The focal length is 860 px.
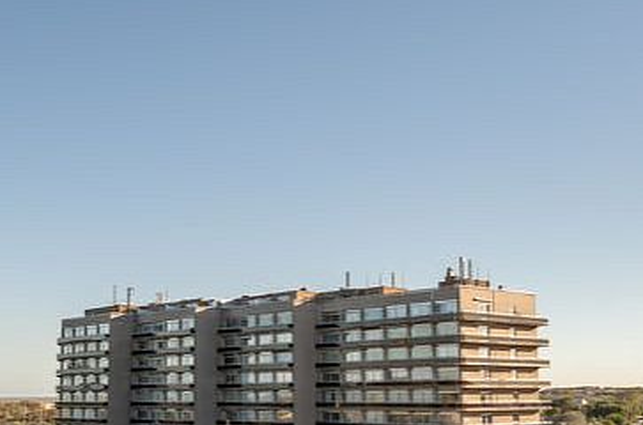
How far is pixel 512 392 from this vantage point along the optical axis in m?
76.3

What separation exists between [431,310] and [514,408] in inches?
468

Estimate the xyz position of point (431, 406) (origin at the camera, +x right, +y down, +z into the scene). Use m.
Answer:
(9.43, 16.76, 73.09)

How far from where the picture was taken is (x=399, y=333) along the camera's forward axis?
76.5m

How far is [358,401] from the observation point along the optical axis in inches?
3091

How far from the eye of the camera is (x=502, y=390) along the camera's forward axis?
7533cm

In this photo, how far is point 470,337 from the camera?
73.4 meters

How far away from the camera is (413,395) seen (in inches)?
2928

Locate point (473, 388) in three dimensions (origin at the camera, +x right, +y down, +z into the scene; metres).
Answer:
(12.99, 15.13, 72.65)

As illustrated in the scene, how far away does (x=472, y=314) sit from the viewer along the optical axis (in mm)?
73558

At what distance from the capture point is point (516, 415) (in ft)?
250

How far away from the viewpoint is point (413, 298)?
76142mm

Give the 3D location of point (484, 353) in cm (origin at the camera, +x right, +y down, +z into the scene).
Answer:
(1420, 1238, 7444)
